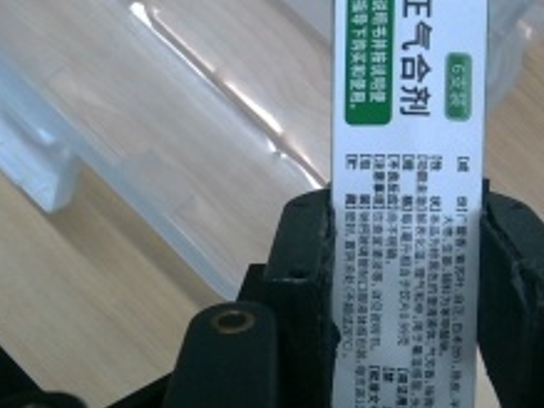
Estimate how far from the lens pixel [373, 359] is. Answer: 9.8 centimetres, roughly.
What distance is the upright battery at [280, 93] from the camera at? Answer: I can't see the upright battery here.
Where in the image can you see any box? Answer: [408, 150]
